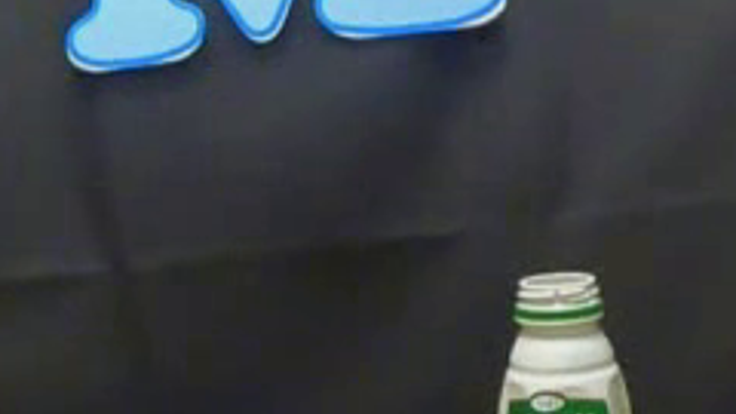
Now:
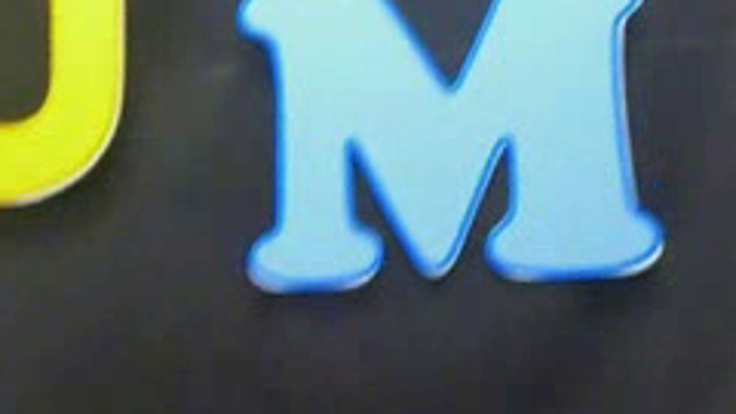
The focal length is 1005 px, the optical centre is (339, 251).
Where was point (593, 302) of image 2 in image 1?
[438, 62]
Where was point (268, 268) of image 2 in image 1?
[86, 49]
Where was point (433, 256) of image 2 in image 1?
[260, 21]
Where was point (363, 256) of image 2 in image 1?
[185, 27]
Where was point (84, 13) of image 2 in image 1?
out of view
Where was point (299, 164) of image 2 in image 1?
out of view
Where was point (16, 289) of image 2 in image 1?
out of view
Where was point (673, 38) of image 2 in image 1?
out of view
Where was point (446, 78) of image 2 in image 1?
out of view
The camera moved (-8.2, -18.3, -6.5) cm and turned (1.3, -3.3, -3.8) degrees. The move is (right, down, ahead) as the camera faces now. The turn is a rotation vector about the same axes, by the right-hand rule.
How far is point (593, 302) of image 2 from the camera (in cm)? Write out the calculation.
Match in image 1: (438, 62)
Lens distortion: too large to triangulate
Depth by eye ≈ 79.8 cm
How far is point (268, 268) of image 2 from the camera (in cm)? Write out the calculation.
Match in image 1: (86, 49)
Lens distortion: too large to triangulate
Depth by eye ≈ 82.2 cm
